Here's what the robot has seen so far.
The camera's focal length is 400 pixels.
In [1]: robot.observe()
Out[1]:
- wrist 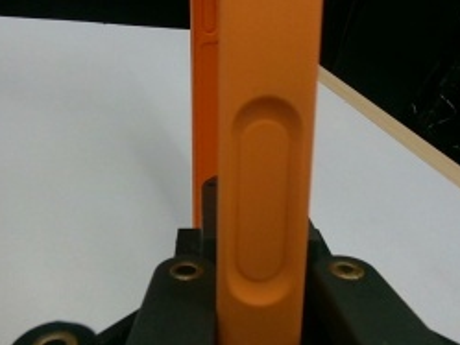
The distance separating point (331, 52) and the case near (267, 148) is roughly 164.0 cm.
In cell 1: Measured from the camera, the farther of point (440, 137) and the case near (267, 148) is point (440, 137).
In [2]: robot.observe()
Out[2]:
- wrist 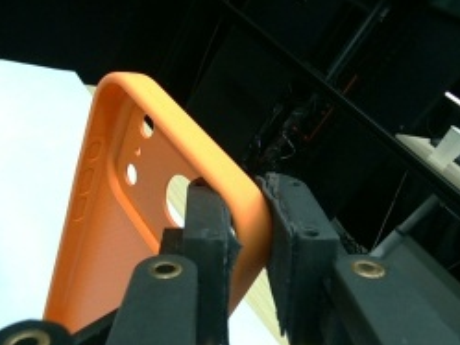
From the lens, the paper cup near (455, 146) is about 114.9 cm away.
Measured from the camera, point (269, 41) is 126.5 cm away.
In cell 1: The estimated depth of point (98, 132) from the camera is 31.4 cm.
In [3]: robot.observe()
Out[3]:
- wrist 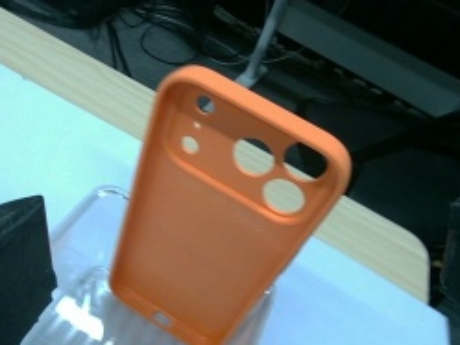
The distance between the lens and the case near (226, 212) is 17.0 cm.
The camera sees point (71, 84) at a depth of 38.6 cm.
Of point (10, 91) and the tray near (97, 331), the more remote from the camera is point (10, 91).
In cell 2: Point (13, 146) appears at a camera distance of 44.3 cm.
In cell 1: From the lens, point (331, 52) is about 158.4 cm away.
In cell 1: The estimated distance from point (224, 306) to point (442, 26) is 155.7 cm.
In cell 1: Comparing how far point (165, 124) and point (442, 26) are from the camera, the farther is point (442, 26).
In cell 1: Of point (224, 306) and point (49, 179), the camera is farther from point (49, 179).
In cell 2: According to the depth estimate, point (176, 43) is 153.8 cm from the camera.
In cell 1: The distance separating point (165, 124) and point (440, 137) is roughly 187.7 cm.
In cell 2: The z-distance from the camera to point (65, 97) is 58.4 cm.
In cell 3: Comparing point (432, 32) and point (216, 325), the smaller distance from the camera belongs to point (216, 325).
